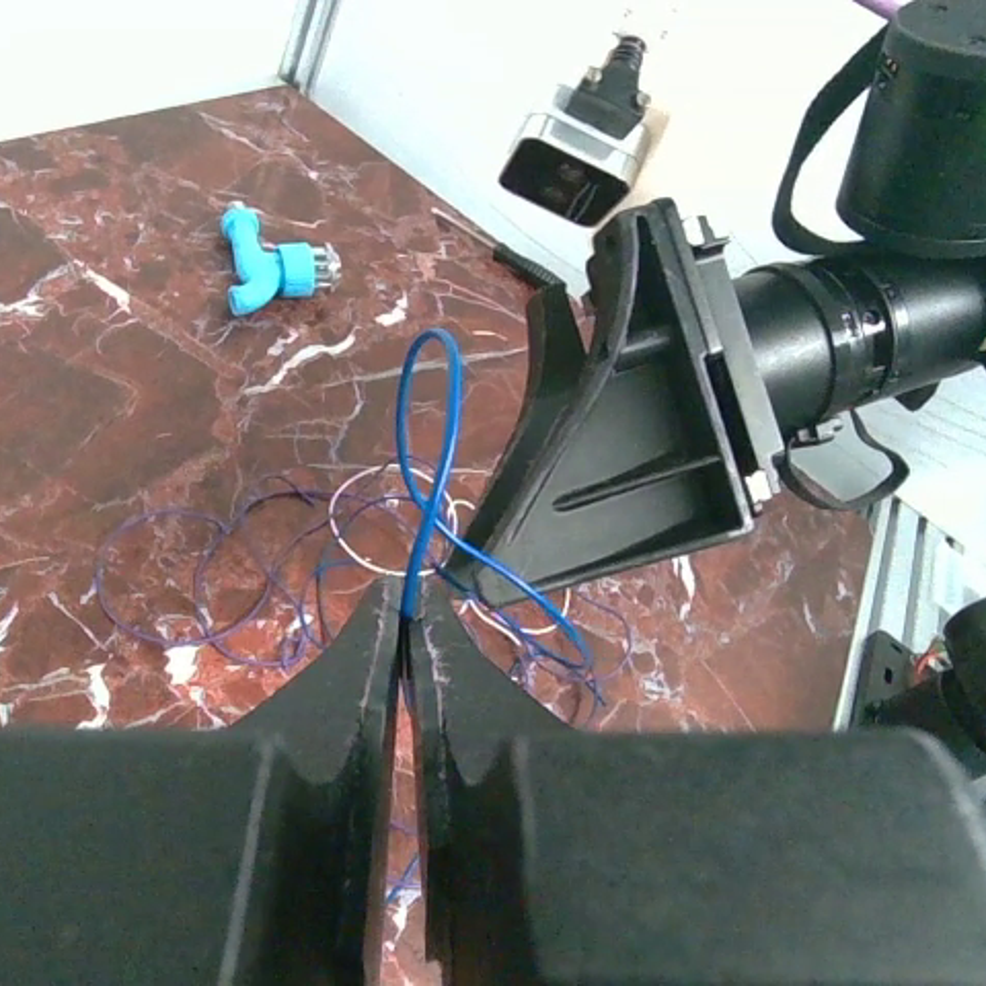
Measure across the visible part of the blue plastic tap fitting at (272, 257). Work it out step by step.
Real size ≈ 7.0 cm
Edge pixels: (235, 261), (335, 252)
Size in pixels = √((335 - 235)² + (261 - 252)²) = 100 px
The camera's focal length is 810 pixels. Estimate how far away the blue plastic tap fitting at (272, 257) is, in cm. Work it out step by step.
Depth = focal length · real size / size in pixels = 810 · 7.0 / 100 = 56.7 cm
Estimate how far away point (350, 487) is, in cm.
49.2
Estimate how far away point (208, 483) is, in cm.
45.2
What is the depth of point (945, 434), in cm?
69.9
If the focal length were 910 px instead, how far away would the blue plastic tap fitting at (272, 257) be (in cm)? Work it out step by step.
Depth = focal length · real size / size in pixels = 910 · 7.0 / 100 = 63.7 cm
